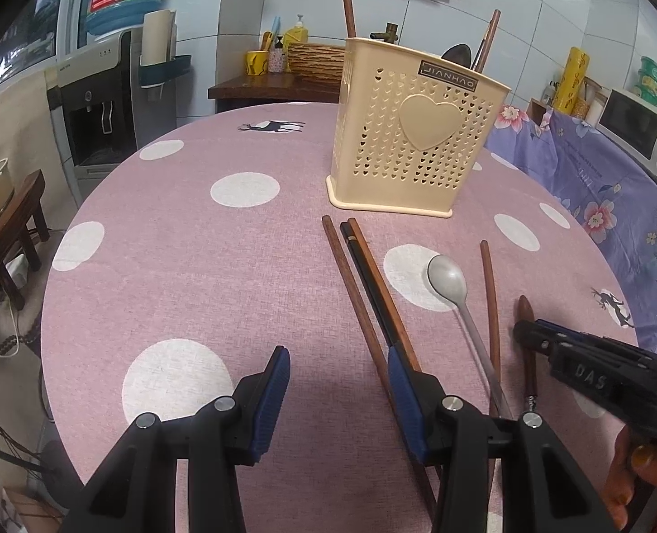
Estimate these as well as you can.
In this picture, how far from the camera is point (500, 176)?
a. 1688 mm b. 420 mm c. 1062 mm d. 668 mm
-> b
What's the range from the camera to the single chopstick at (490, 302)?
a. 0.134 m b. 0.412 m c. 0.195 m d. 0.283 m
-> c
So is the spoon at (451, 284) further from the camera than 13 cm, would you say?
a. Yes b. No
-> a
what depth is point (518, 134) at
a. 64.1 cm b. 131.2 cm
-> a
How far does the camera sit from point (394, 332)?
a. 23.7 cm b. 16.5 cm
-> b
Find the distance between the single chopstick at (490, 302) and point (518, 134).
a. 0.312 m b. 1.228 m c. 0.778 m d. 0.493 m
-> c
